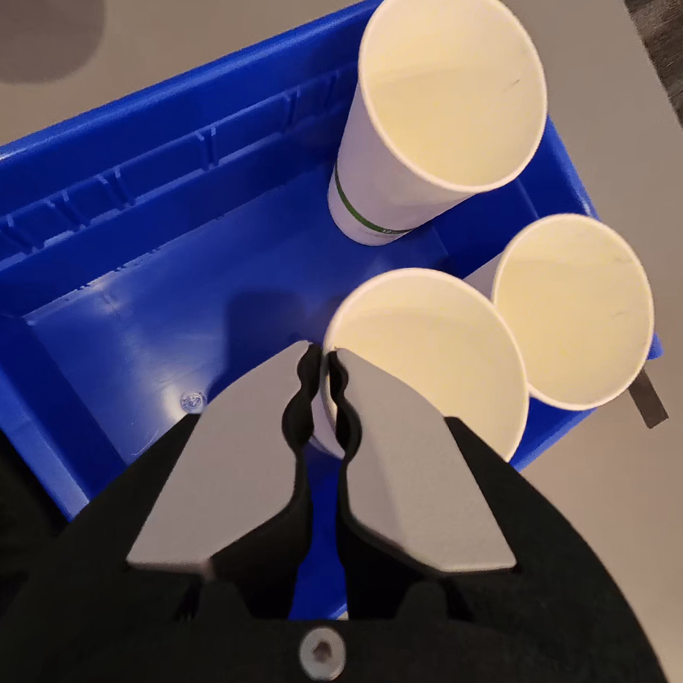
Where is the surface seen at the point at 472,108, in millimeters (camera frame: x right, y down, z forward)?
(65, -115, 213)

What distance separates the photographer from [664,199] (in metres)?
0.368

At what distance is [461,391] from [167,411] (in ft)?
0.563

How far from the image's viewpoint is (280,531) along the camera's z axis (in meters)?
0.065

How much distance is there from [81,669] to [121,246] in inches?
8.66

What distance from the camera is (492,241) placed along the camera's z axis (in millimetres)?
261

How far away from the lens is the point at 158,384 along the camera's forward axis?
9.17 inches

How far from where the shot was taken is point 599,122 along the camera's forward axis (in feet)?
1.168

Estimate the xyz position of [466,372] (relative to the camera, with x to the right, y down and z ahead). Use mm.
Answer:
(54, 15, 172)

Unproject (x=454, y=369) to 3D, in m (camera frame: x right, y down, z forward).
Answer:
(0.049, 0.014, 0.174)

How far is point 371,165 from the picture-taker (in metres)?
0.193

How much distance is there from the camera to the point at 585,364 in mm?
201

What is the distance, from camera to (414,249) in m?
0.292

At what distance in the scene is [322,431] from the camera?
0.153m

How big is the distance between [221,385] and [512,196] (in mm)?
205
